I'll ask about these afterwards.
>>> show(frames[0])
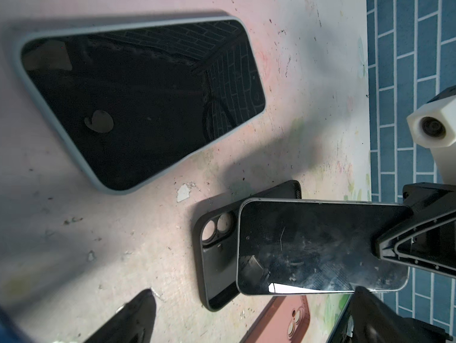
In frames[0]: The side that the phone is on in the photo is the right.
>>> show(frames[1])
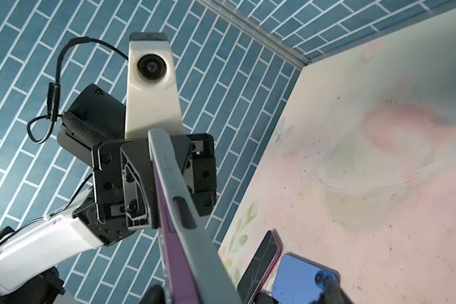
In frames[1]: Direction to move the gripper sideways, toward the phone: right.
